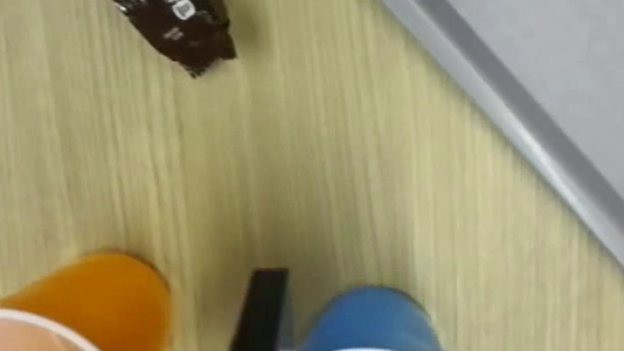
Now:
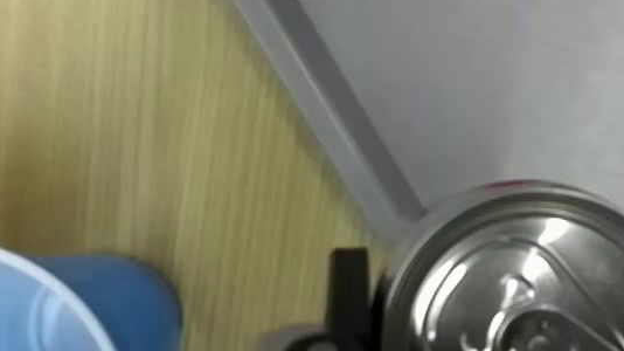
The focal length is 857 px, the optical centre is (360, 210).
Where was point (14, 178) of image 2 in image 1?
[272, 242]
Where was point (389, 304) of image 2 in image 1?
moved
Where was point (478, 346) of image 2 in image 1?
out of view
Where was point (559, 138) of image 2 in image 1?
out of view
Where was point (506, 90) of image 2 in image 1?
out of view
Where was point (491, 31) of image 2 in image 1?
out of view
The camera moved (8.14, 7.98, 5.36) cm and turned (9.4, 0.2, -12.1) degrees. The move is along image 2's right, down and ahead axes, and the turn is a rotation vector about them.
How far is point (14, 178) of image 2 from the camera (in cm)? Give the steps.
In image 1: (272, 242)
Lens distortion: small
Corrected for the turn = (272, 242) rotated by (-9.4, -0.2, 12.1) degrees = (248, 364)
Shift in x = 248 − 14 = 234 px
Pixels from centre = 248 − 360 = -112 px
Depth = (focal length × move right − pixels from centre × move ahead) ÷ shift = (857 × 8.14 − (-112) × 5.36) ÷ 234 = (6975.98 − (-600.32)) ÷ 234 = 7576.3 ÷ 234 = 32.4 cm
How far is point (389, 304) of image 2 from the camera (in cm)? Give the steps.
In image 1: it moved, so can't triangulate
Depth by eye ≈ 15.4 cm
